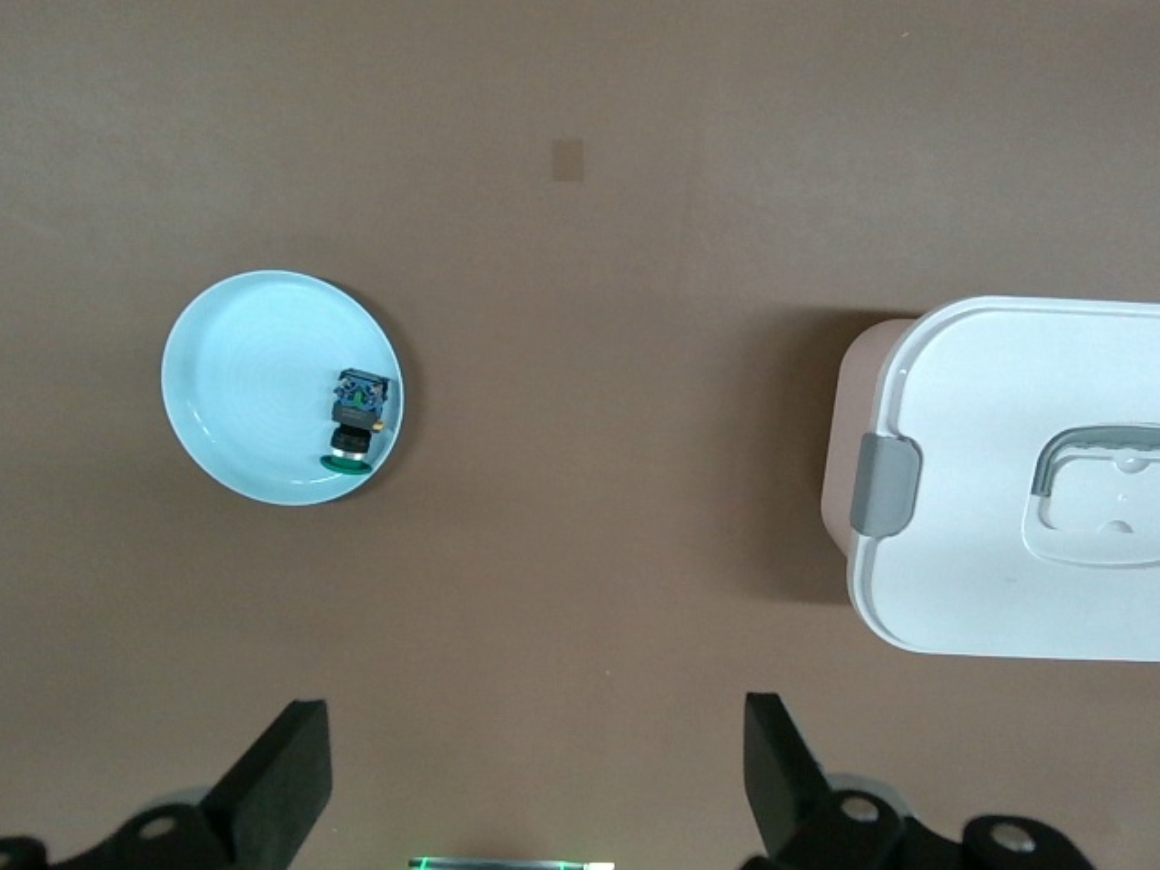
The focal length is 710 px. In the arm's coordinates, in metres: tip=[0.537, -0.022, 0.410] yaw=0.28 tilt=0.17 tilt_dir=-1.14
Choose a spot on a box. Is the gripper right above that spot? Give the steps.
Box: at (1017, 528)
Going straight down, the gripper lands at: (558, 387)
Error right in the image ≈ 0.293 m
Error up in the image ≈ -0.071 m
Image right, in the arm's axes = (cos(yaw), sin(yaw)) = (cos(0.28), sin(0.28)) = (0.961, 0.276)
Image up, in the arm's axes = (-sin(yaw), cos(yaw)) = (-0.276, 0.961)
Move = error right × image right + error up × image up = 0.293 × (0.961, 0.276) + (-0.071) × (-0.276, 0.961) = (0.301, 0.013) m
Goal = tip + move = (0.537, -0.022) + (0.301, 0.013) = (0.838, -0.009) m
Length of the move = √(0.301² + 0.013²) = 0.301 m
Lined up (within 0.02 m)? 0.301 ≥ 0.02, so no
